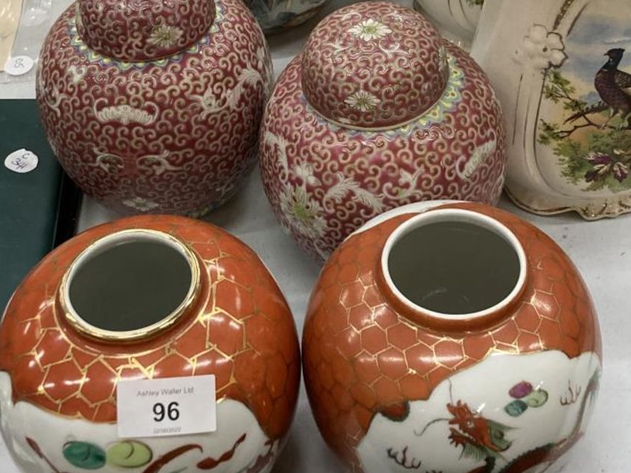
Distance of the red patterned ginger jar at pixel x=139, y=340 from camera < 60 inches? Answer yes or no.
yes

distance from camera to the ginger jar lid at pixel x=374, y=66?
38 inches

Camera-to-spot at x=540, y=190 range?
43 inches

